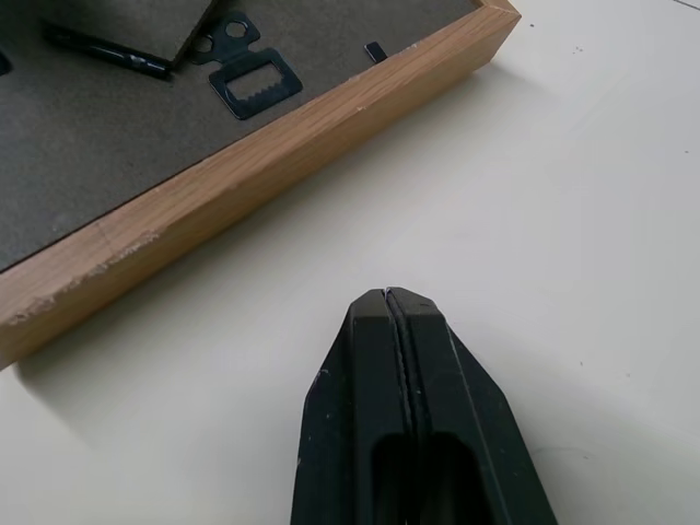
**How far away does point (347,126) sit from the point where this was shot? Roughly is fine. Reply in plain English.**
Looking through the camera, point (347,126) is about 11 centimeters away.

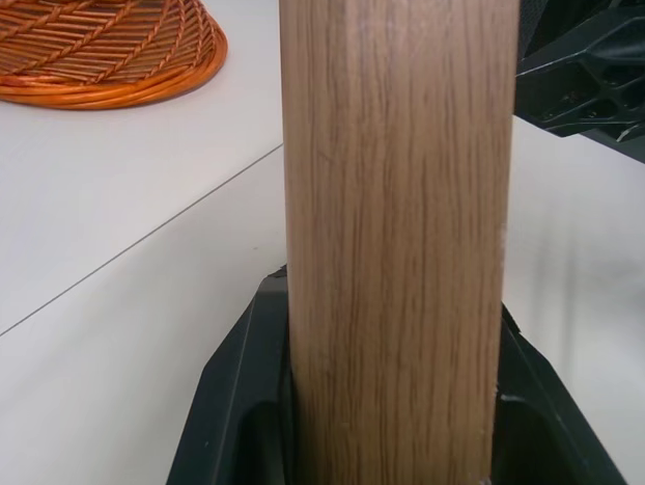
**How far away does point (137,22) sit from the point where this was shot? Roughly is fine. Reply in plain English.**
Looking through the camera, point (137,22) is about 35 centimeters away.

